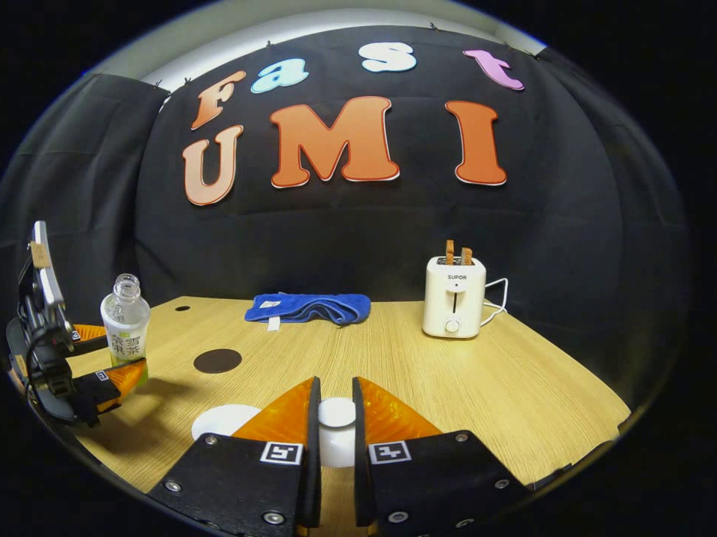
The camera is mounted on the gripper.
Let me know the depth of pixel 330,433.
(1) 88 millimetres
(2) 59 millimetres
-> (1) 88 millimetres
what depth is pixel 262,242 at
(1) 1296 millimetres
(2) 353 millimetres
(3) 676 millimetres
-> (3) 676 millimetres
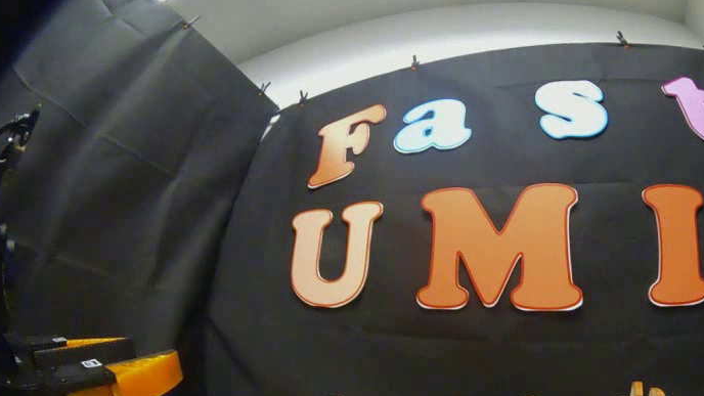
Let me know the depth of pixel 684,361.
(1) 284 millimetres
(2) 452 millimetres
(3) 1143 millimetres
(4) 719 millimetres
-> (1) 284 millimetres
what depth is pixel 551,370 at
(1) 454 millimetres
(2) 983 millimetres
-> (1) 454 millimetres
